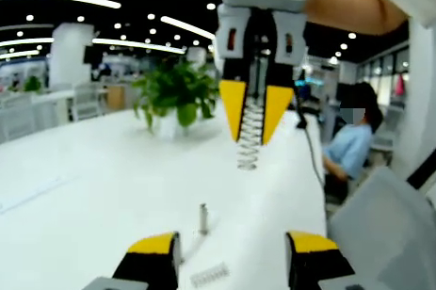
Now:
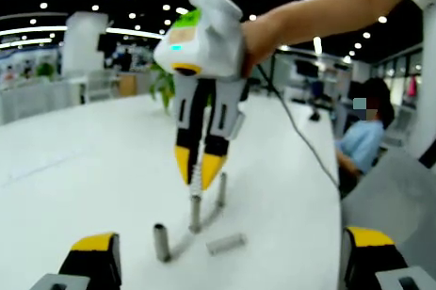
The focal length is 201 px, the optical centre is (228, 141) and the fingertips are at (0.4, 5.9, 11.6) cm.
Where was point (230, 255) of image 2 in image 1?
[212, 287]
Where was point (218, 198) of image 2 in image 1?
[201, 226]
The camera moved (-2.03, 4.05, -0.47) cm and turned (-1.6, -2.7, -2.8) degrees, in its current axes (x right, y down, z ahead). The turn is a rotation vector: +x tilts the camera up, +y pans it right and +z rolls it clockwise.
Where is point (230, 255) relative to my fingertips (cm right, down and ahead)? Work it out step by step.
Match in image 1: (212, 287)
Lens distortion: too large to triangulate
Depth: about 22.3 cm
Right of the camera: about 0.2 cm
Down from the camera: about 14.3 cm
Offset = (right, down, depth) - fingertips = (0.2, 14.3, 22.3) - (0.4, 5.9, 11.6) = (-0.2, 8.4, 10.7) cm
Is that point where the fingertips would close? no
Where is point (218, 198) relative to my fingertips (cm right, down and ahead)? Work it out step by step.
Match in image 1: (201, 226)
Lens distortion: too large to triangulate
Depth: about 31.9 cm
Right of the camera: about -1.7 cm
Down from the camera: about 9.3 cm
Offset = (right, down, depth) - fingertips = (-1.7, 9.3, 31.9) - (0.4, 5.9, 11.6) = (-2.1, 3.4, 20.3) cm
Is that point where the fingertips would close? no
